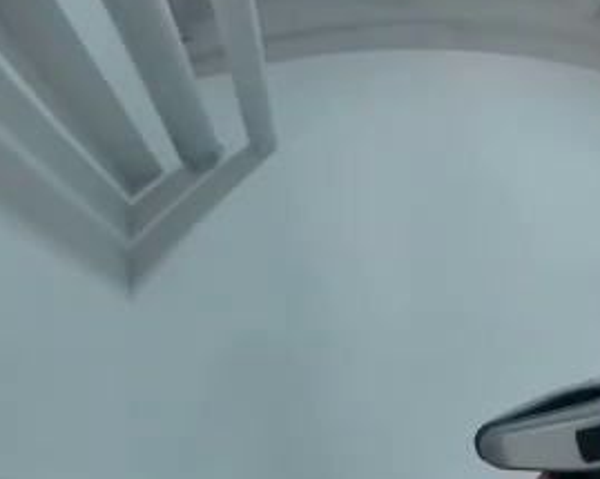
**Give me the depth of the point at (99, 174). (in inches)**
37.6in.

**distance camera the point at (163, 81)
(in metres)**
0.869m.

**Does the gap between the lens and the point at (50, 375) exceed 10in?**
Yes.

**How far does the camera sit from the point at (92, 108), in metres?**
0.876m.

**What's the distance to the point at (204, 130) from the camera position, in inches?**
41.3in.

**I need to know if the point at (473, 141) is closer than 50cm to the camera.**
No.

